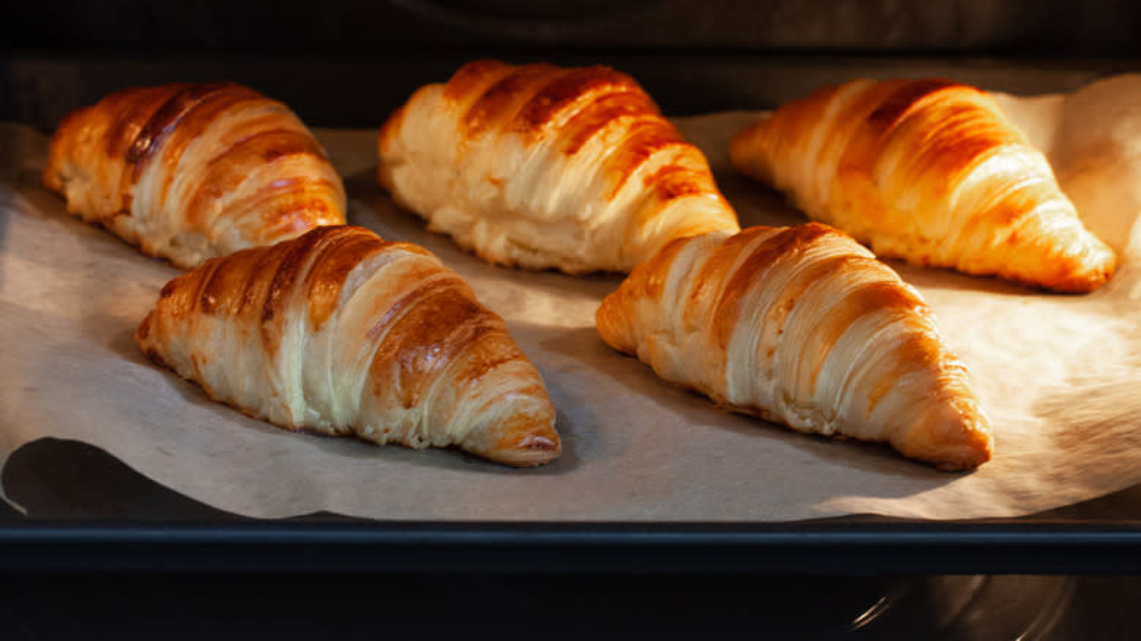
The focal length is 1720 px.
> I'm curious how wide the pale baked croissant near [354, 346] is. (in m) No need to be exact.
0.06m.
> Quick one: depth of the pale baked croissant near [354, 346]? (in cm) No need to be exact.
53cm.
